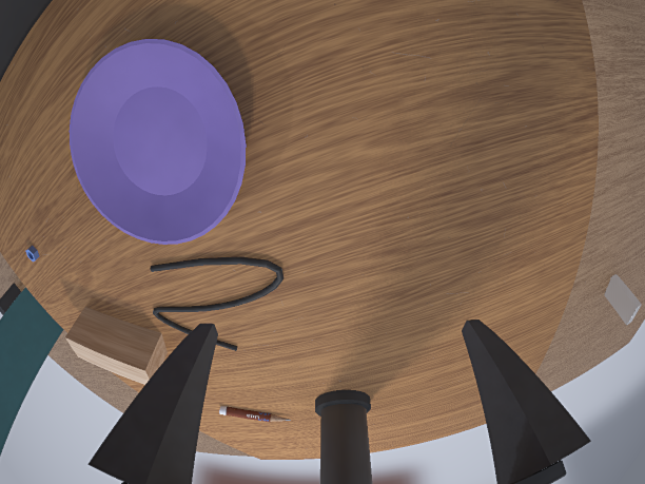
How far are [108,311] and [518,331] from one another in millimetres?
569

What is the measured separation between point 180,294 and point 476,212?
0.30 metres

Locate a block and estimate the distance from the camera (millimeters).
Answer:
(117, 345), 267 millimeters

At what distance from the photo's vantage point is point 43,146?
16.3 cm

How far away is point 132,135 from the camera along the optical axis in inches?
6.61

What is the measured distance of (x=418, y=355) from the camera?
0.33m

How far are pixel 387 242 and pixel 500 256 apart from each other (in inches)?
4.88

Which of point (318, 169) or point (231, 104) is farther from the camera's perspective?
point (318, 169)

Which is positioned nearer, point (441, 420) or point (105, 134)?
point (105, 134)

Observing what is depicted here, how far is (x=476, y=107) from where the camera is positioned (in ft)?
0.54

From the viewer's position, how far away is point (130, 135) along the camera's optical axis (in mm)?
168

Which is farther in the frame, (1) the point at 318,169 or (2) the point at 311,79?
(1) the point at 318,169

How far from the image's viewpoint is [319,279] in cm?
25.2

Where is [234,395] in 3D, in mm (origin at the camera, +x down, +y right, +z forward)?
(257, -146, 401)

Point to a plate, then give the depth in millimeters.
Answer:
(158, 141), 173 millimeters

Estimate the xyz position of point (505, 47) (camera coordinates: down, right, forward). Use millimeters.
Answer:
(-139, 132, 135)

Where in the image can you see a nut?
[32,253]

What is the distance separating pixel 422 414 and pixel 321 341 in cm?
34.8

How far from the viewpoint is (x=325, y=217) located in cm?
21.6

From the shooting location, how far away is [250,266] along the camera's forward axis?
243 millimetres

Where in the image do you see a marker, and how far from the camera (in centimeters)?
(250,414), 42.2 centimeters
